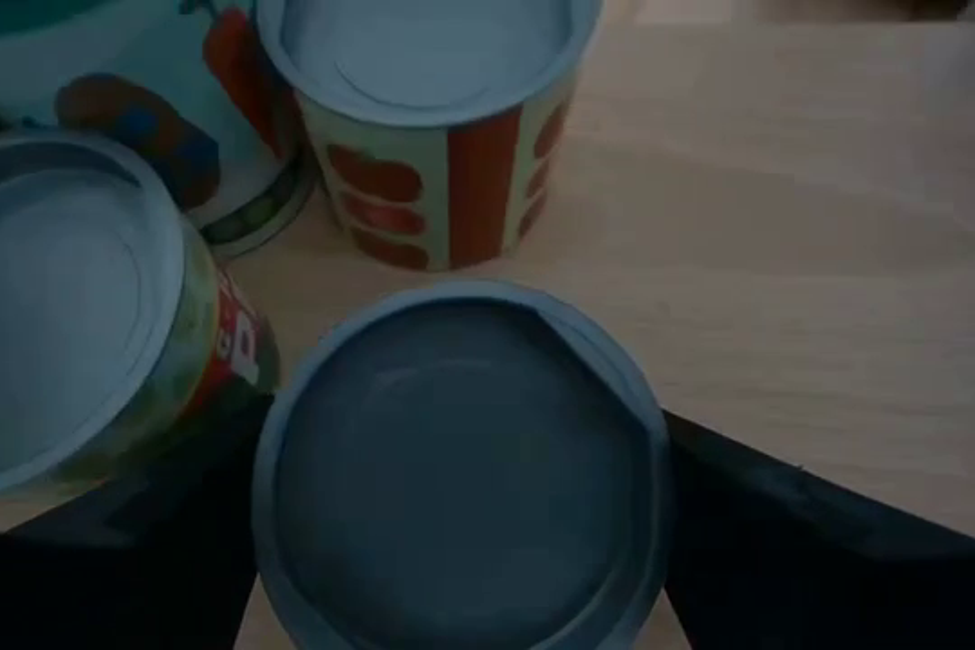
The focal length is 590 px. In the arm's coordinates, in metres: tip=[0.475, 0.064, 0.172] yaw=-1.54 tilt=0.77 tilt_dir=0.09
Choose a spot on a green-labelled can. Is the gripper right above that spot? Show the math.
Green-labelled can: pixel (8, 334)
Where the gripper would land: (462, 432)
Offset right in the picture ≈ -0.078 m
Offset up in the picture ≈ 0.013 m
Picture right, in the arm's axes = (cos(yaw), sin(yaw)) = (cos(-1.54), sin(-1.54)) = (0.031, -1.000)
Picture up, in the arm's axes = (-sin(yaw), cos(yaw)) = (1.000, 0.031)
Move = offset right × picture right + offset up × picture up = -0.078 × (0.031, -1.000) + 0.013 × (1.000, 0.031) = (0.011, 0.078) m
Goal = tip + move = (0.475, 0.064) + (0.011, 0.078) = (0.486, 0.142) m
Length of the move = √(0.011² + 0.078²) = 0.079 m
Lined up (within 0.02 m)? 0.079 ≥ 0.02, so no
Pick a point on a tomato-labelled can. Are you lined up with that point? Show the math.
Tomato-labelled can: pixel (432, 109)
Where the gripper would land: (462, 432)
Offset right in the picture ≈ -0.003 m
Offset up in the picture ≈ 0.051 m
Picture right, in the arm's axes = (cos(yaw), sin(yaw)) = (cos(-1.54), sin(-1.54)) = (0.031, -1.000)
Picture up, in the arm's axes = (-sin(yaw), cos(yaw)) = (1.000, 0.031)
Move = offset right × picture right + offset up × picture up = -0.003 × (0.031, -1.000) + 0.051 × (1.000, 0.031) = (0.051, 0.005) m
Goal = tip + move = (0.475, 0.064) + (0.051, 0.005) = (0.526, 0.069) m
Length of the move = √(0.051² + 0.005²) = 0.051 m
Lined up (within 0.02 m)? 0.051 ≥ 0.02, so no
